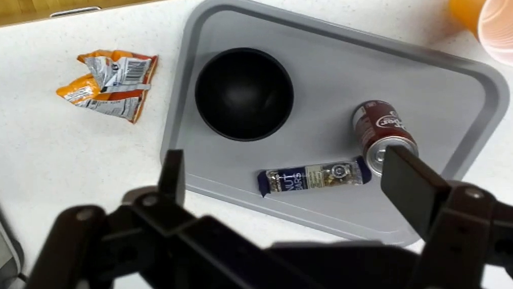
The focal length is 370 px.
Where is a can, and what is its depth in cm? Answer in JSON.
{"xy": [378, 126], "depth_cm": 42.2}
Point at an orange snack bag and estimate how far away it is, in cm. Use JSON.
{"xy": [108, 91], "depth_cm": 49.6}
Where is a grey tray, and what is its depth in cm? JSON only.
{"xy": [349, 66], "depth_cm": 47.8}
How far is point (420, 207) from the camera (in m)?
0.131
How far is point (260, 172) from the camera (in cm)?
56.1
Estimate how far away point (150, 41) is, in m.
0.515
